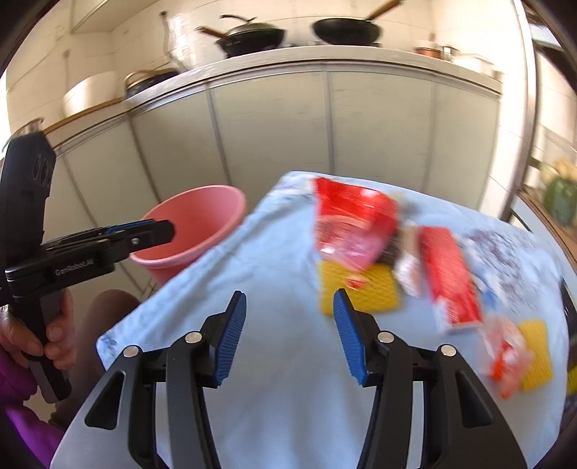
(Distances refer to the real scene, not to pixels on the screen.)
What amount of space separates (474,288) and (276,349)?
231 millimetres

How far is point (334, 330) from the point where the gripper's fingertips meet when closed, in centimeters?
8.4

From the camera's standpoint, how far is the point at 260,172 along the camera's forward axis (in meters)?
0.804

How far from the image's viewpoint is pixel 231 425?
0.402 ft

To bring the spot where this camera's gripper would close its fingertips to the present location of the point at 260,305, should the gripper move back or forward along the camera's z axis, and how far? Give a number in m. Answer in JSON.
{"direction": "forward", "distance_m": 0.087}

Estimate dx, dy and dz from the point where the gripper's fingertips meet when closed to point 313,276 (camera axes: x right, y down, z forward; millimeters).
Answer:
(25, 5, 107)

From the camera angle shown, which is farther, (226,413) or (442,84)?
(442,84)

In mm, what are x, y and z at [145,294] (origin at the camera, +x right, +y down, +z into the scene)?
(-610, 240, 775)

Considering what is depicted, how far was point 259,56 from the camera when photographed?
0.515 m

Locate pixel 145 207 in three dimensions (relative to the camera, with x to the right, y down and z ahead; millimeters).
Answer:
(-616, -131, 799)

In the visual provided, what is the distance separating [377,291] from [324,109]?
64.9cm

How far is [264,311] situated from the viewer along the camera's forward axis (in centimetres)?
21.0

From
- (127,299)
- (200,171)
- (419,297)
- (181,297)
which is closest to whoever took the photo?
(419,297)

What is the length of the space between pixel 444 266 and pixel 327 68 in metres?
0.667

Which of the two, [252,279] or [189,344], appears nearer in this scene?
[189,344]

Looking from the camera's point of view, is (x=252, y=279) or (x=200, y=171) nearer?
(x=252, y=279)

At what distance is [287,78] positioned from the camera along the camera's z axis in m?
0.575

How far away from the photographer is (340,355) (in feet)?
0.546

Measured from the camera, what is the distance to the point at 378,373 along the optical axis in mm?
62

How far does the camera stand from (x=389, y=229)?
7.95 inches

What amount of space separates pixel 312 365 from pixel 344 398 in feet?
0.133

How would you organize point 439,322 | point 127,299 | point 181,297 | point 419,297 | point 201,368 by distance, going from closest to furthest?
point 201,368 < point 439,322 < point 419,297 < point 181,297 < point 127,299

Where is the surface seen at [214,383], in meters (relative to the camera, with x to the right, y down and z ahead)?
(-0.026, 0.050, 0.061)

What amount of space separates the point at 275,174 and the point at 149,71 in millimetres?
770

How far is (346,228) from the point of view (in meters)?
0.211

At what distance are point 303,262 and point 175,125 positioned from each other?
0.761 m

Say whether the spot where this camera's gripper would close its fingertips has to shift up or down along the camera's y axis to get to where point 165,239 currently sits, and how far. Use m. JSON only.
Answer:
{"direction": "up", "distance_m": 0.036}
